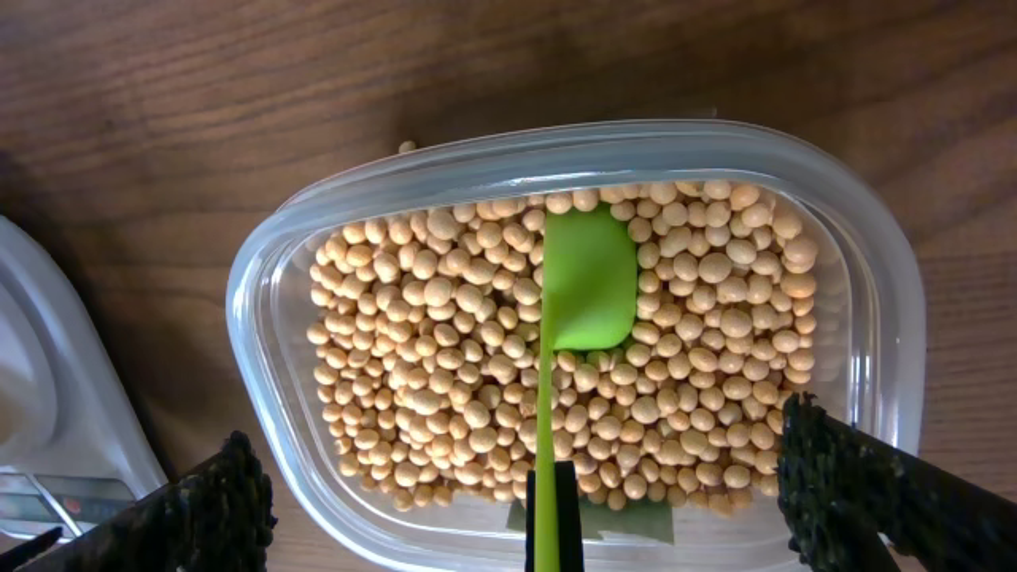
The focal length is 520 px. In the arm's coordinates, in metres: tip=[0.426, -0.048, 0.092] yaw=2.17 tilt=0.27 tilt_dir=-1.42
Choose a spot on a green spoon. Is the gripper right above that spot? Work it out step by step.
Green spoon: pixel (591, 267)
Going straight down, the gripper lands at: (549, 356)
Gap right in the picture ~ 0.009 m
Gap up in the picture ~ 0.026 m
Picture right, in the arm's axes = (cos(yaw), sin(yaw)) = (cos(2.17), sin(2.17)) = (-0.564, 0.826)
Picture up, in the arm's axes = (-sin(yaw), cos(yaw)) = (-0.826, -0.564)
Move = gap right * picture right + gap up * picture up = 0.009 * (-0.564, 0.826) + 0.026 * (-0.826, -0.564) = (-0.027, -0.007) m
Goal = tip + move = (0.426, -0.048) + (-0.027, -0.007) = (0.399, -0.055) m
Distance to move = sqrt((-0.027)**2 + (-0.007)**2) = 0.028 m
Lined up (within 0.02 m)? 0.028 >= 0.02, so no
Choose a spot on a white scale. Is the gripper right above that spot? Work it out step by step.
White scale: pixel (80, 466)
Going straight down, the gripper lands at: (549, 356)
Gap right in the picture ~ -0.254 m
Gap up in the picture ~ -0.113 m
Picture right, in the arm's axes = (cos(yaw), sin(yaw)) = (cos(2.17), sin(2.17)) = (-0.564, 0.826)
Picture up, in the arm's axes = (-sin(yaw), cos(yaw)) = (-0.826, -0.564)
Move = gap right * picture right + gap up * picture up = -0.254 * (-0.564, 0.826) + (-0.113) * (-0.826, -0.564) = (0.237, -0.146) m
Goal = tip + move = (0.426, -0.048) + (0.237, -0.146) = (0.663, -0.194) m
Distance to move = sqrt(0.237**2 + (-0.146)**2) = 0.278 m
Lined up (within 0.02 m)? 0.278 >= 0.02, so no
